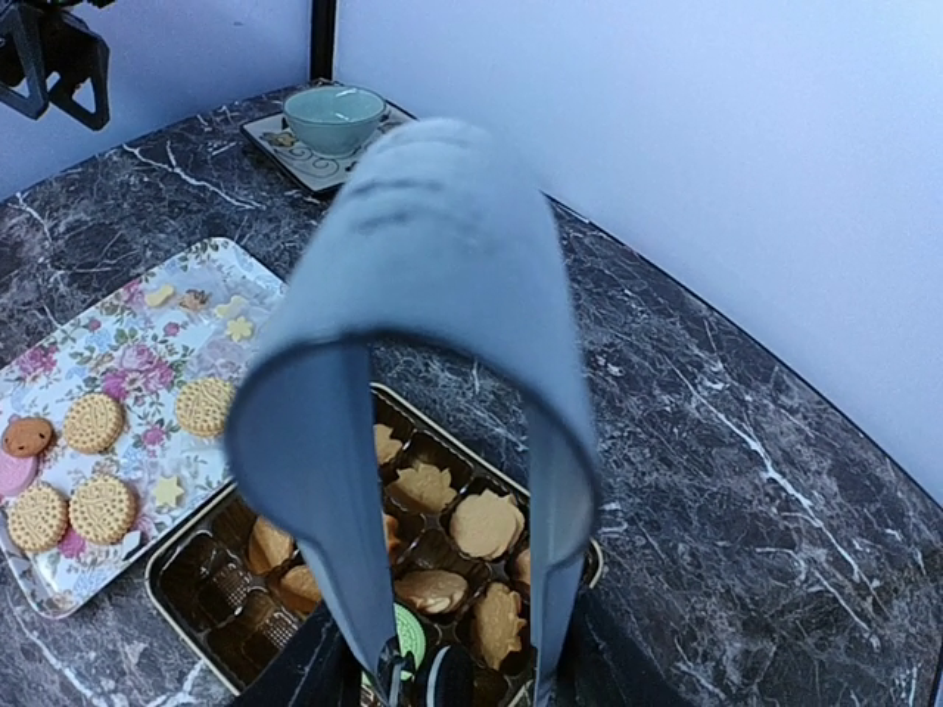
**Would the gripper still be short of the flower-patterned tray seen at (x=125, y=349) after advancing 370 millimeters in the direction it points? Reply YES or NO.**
NO

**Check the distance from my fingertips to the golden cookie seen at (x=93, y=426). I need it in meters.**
0.32 meters

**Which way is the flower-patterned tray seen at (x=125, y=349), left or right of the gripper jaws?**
left

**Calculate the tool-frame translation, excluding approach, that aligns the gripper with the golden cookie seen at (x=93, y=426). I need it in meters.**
left by 0.25 meters and down by 0.08 meters

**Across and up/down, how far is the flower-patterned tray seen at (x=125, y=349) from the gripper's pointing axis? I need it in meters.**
left by 0.27 meters and down by 0.06 meters

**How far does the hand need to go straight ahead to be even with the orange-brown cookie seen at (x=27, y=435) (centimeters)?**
15 centimeters

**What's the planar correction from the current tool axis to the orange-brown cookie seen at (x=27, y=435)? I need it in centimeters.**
left by 31 centimeters and down by 8 centimeters

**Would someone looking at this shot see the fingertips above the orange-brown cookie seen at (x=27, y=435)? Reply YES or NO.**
NO

